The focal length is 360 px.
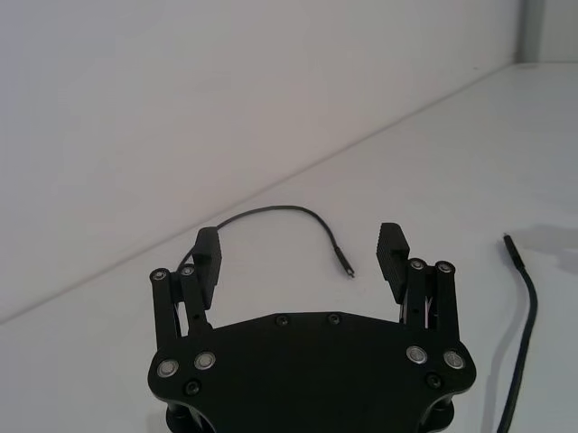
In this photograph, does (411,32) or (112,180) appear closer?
(112,180)

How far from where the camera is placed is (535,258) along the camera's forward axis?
294 mm

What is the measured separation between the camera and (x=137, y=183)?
427mm

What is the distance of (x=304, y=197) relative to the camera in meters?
0.502

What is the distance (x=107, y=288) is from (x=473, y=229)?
41.5 cm

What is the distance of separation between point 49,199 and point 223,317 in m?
0.229

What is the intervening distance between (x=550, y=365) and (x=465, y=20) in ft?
2.022

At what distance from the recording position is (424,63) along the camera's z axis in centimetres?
61.4

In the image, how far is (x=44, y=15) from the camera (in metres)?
0.331

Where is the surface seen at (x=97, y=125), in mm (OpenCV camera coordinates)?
(-207, -100, 382)

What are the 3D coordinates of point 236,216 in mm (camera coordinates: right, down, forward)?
(-72, -2, 497)

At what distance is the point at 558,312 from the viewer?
9.85 inches

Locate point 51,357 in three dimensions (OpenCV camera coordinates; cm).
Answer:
(-24.2, 14.3, 36.0)

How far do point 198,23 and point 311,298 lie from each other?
331mm

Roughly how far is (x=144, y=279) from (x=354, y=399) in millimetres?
392

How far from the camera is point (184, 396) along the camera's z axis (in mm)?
94

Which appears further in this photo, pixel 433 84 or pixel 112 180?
pixel 433 84

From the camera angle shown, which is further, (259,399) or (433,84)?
(433,84)

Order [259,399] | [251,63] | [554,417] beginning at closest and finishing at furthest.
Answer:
[259,399], [554,417], [251,63]

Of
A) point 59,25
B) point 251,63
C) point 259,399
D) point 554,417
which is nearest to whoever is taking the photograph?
point 259,399

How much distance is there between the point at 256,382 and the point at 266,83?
17.48 inches

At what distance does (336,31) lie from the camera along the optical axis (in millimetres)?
507

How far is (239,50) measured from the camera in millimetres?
441
